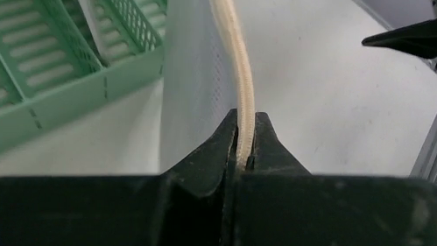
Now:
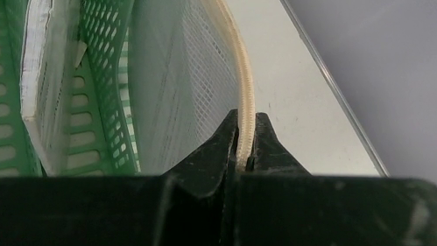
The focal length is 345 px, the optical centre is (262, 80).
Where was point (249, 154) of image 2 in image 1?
on the gripper
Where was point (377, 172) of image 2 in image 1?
[385, 27]
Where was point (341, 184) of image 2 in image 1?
on the gripper
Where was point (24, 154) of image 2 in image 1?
[83, 68]
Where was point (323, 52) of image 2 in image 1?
out of view
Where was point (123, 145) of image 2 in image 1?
[151, 35]
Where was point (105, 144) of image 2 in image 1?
[139, 49]
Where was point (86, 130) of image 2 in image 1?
[121, 43]
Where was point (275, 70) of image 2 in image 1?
out of view
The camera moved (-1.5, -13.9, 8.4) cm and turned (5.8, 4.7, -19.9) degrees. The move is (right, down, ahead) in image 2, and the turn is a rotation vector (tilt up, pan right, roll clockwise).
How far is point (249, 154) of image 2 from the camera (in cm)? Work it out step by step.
Same point in image 1: it moves with the camera, so can't triangulate
Estimated depth ≈ 9.7 cm
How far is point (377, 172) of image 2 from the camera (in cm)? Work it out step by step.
Same point in image 1: (385, 27)
Lens distortion: small
With the camera's turn undone = (385, 27) rotated by (-5.8, -4.7, 19.9) degrees = (358, 101)
Parallax in y = 101 − 172 = -71 px
Pixels from centre = 101 − 80 = 21 px
Depth = (focal length × move down − pixels from centre × move ahead) ÷ parallax = (345 × (-13.9) − 21 × 8.4) ÷ (-71) = (-4795.5 − 176.4) ÷ (-71) = -4971.9 ÷ (-71) = 70.0 cm
